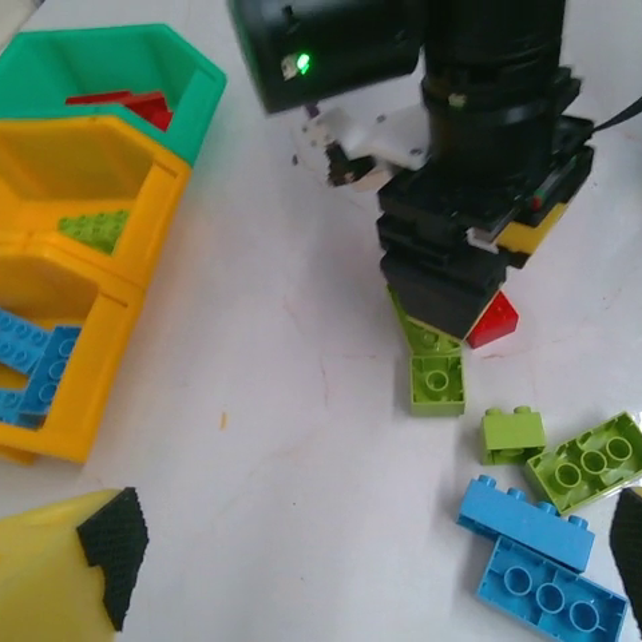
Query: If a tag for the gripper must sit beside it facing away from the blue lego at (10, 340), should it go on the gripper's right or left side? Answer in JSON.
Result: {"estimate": "right"}
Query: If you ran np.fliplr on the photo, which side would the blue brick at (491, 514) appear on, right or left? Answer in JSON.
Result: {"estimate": "left"}
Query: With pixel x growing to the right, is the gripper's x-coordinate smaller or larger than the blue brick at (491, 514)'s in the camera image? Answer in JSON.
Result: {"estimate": "smaller"}
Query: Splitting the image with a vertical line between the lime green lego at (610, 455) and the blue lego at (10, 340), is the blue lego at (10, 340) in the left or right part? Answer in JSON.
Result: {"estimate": "left"}
